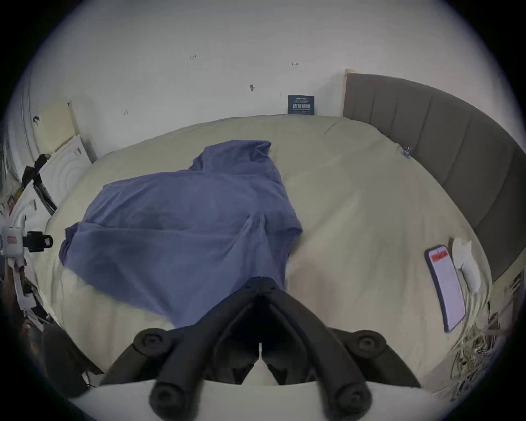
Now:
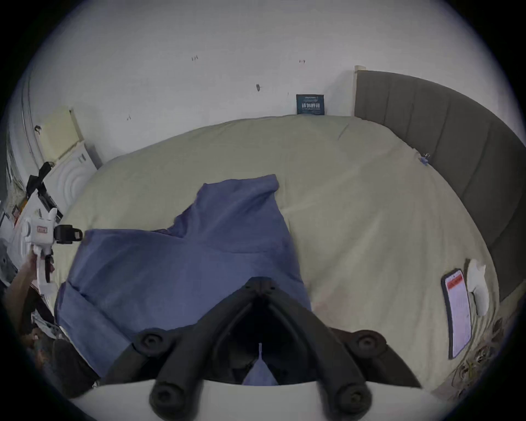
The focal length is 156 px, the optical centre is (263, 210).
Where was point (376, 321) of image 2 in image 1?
[363, 287]
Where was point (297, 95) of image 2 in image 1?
[289, 96]
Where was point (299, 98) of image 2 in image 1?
[290, 99]
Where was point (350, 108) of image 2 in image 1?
[339, 110]
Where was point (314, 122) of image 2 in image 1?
[303, 120]
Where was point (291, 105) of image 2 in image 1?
[282, 106]
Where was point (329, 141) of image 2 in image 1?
[316, 136]
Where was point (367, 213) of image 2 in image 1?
[348, 193]
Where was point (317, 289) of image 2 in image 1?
[302, 254]
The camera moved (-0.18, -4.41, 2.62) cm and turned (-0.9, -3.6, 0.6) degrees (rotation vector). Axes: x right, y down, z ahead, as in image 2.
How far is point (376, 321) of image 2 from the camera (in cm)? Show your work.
Same point in image 1: (363, 287)
Lens distortion: too large to triangulate
Estimated depth ≈ 12.9 cm
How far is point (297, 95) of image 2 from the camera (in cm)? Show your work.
Same point in image 1: (289, 96)
Lens distortion: too large to triangulate
Estimated depth ≈ 75.3 cm
